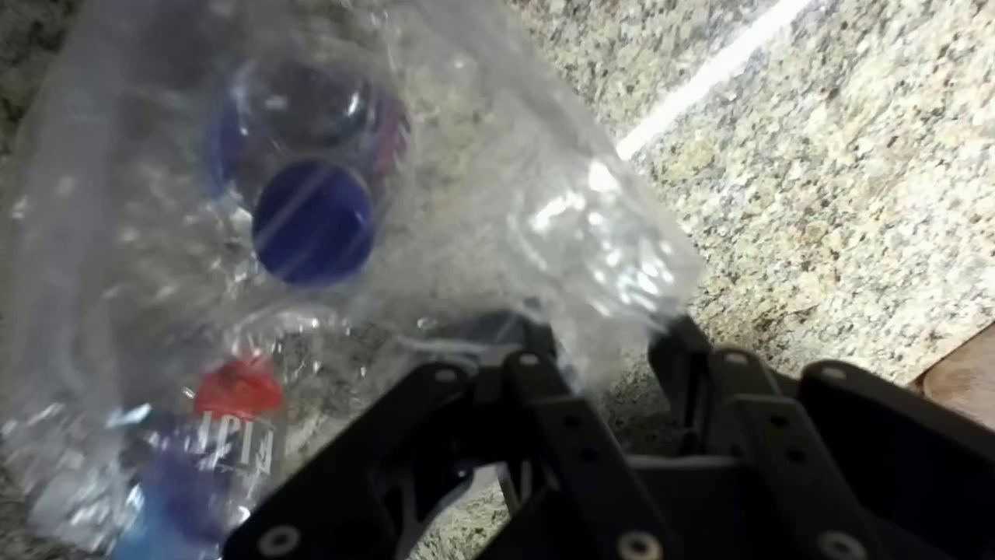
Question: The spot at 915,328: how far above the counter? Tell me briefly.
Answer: It's 0 mm up.

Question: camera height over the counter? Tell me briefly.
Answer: It's 307 mm up.

